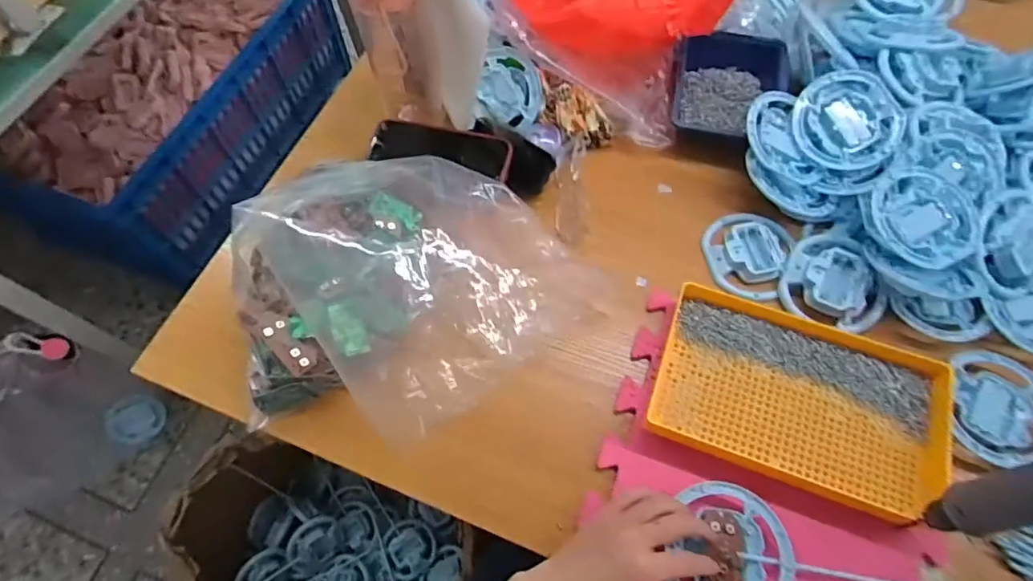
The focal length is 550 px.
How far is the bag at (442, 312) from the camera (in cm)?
53.6
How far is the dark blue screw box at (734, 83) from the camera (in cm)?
66.6
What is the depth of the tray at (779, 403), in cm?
51.1
